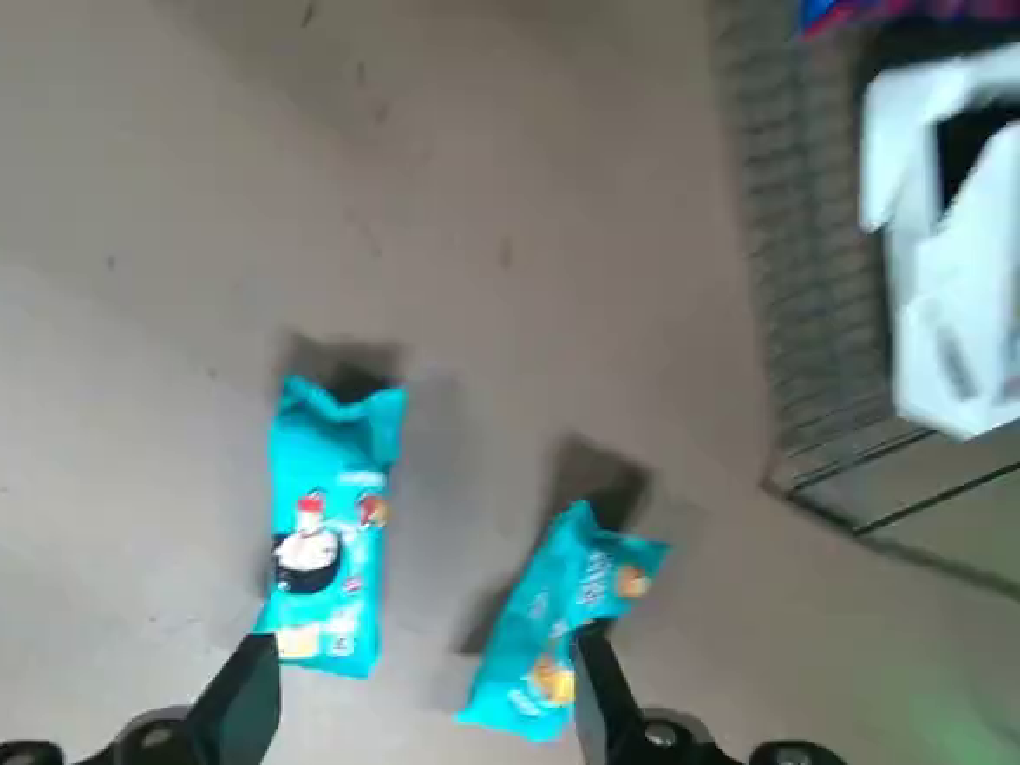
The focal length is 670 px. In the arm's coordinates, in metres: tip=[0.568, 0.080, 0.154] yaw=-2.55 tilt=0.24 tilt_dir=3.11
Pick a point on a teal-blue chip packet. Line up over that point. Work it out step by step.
Teal-blue chip packet: at (332, 450)
Going straight down, the gripper lands at: (389, 483)
Gap right in the picture ≈ -0.022 m
Gap up in the picture ≈ 0.014 m
Picture right, in the arm's axes = (cos(yaw), sin(yaw)) = (cos(-2.55), sin(-2.55)) = (-0.830, -0.558)
Picture up, in the arm's axes = (-sin(yaw), cos(yaw)) = (0.558, -0.830)
Move = gap right · picture right + gap up · picture up = -0.022 · (-0.830, -0.558) + 0.014 · (0.558, -0.830) = (0.026, 0.001) m
Target = tip + move = (0.568, 0.080) + (0.026, 0.001) = (0.594, 0.081) m
Distance to move = √(0.026² + 0.001²) = 0.026 m
Lined up before the move (within 0.02 m)? 0.026 ≥ 0.02, so no
